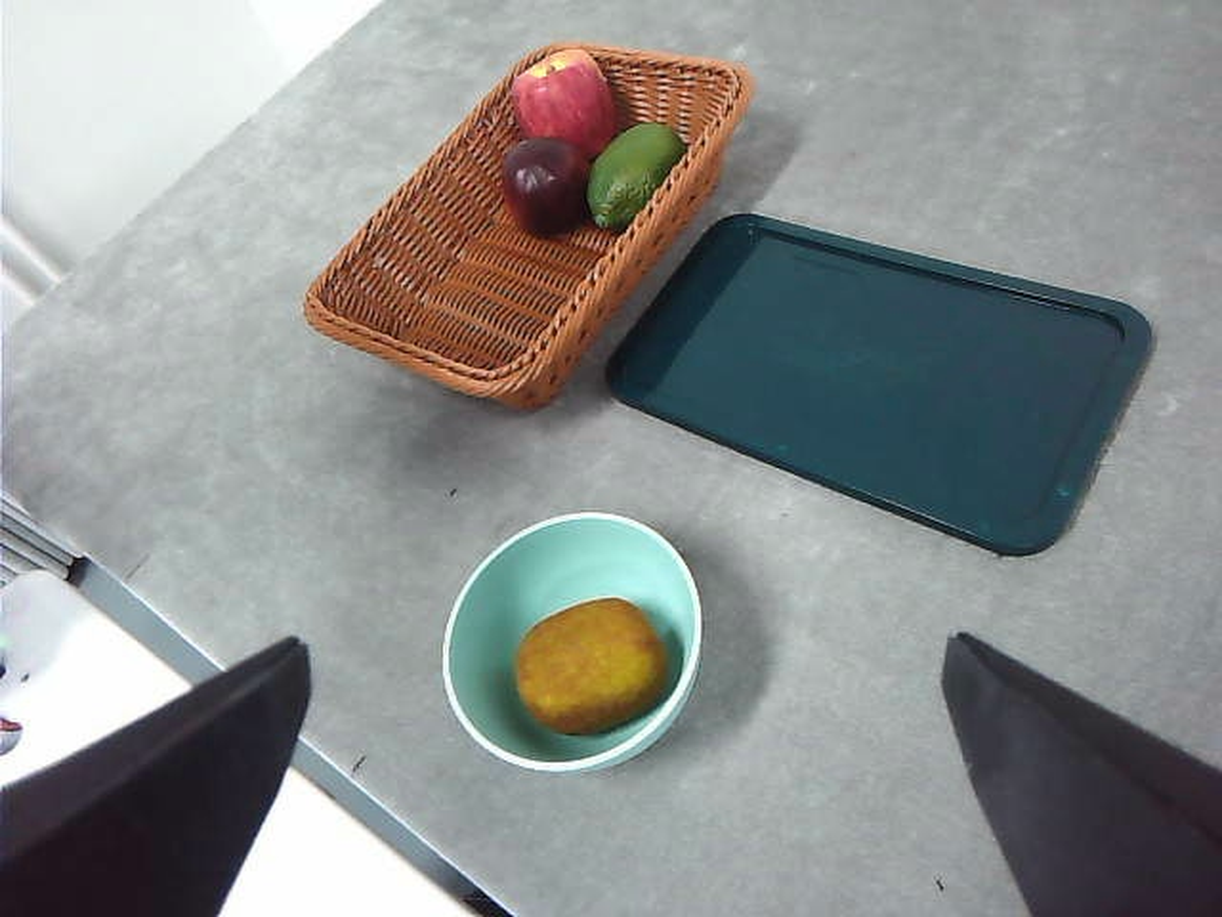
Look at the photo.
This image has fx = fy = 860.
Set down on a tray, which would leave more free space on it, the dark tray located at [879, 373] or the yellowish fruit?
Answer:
The yellowish fruit
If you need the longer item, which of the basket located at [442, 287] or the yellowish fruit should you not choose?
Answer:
The yellowish fruit
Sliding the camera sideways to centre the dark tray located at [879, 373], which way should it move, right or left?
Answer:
Right
